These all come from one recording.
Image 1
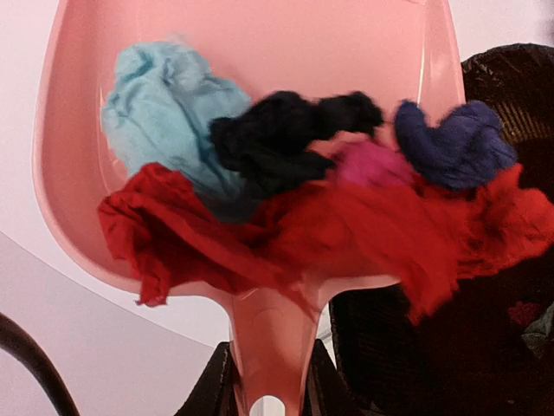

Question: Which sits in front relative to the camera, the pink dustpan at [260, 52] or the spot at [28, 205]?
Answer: The pink dustpan at [260, 52] is closer.

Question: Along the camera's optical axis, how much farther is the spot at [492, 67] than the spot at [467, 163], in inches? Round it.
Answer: 4 in farther.

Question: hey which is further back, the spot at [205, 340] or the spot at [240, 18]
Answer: The spot at [205, 340], by depth.

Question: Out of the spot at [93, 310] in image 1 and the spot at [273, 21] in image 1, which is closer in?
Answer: the spot at [273, 21] in image 1

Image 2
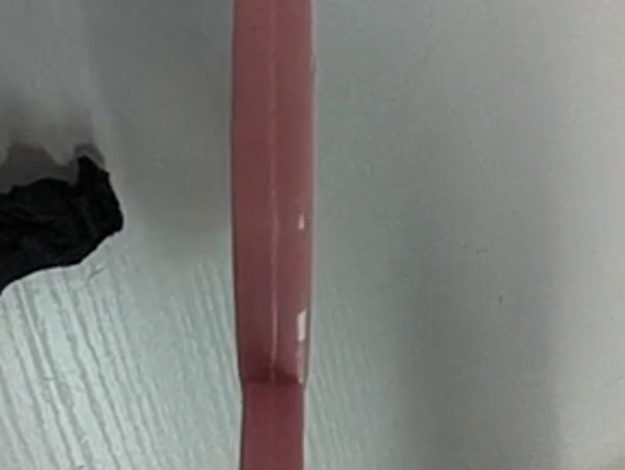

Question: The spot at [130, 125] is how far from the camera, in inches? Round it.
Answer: The camera is 8 in from the spot at [130, 125].

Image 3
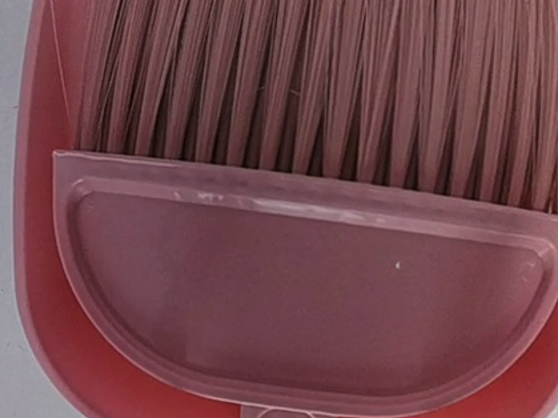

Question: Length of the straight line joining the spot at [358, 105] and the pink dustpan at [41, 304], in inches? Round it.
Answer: Somewhere around 3 in.

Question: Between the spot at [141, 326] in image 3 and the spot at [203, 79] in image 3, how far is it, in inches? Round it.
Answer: The distance is about 2 in.

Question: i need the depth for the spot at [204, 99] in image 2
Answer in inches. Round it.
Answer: Somewhere near 9 in.

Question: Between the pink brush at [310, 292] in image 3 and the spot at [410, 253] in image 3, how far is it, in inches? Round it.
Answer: roughly 1 in

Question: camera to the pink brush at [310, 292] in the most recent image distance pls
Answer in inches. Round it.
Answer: It's 4 in away.

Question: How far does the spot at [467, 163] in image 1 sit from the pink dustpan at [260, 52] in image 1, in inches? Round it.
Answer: Best guess: 3 in.

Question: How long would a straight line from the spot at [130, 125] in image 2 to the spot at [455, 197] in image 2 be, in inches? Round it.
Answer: Close to 5 in.

